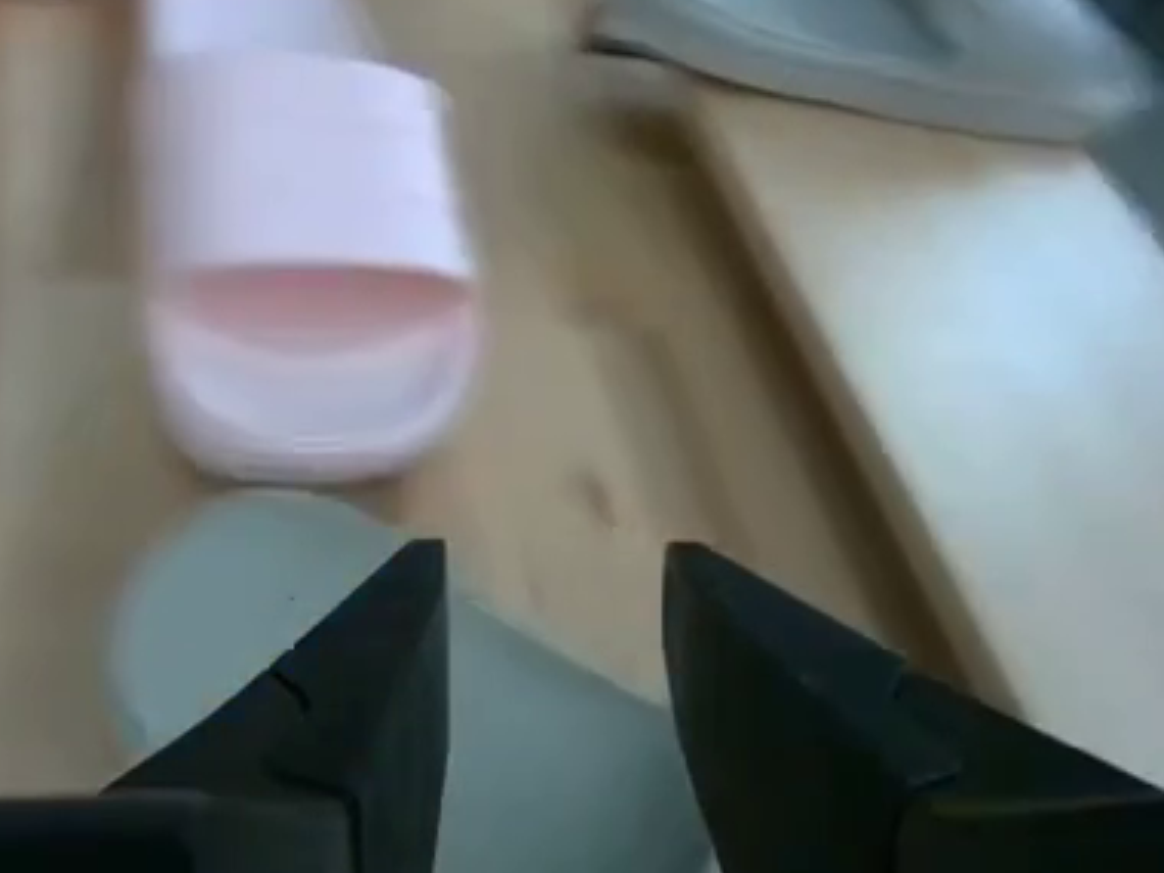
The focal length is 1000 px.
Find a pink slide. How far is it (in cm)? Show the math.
Location: (310, 274)
Edge pixels: (149, 204), (458, 198)
Size in the image = sqrt((458 - 149)^2 + (204 - 198)^2) = 309 px
Physical size: about 8.9 cm
Depth = focal length * physical size / size in the image = 1000 * 8.9 / 309 = 28.8 cm
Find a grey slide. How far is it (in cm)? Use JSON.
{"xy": [908, 19], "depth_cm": 39.8}
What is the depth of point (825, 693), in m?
0.070
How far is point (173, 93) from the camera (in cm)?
27.8
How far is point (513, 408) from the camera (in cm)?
31.8
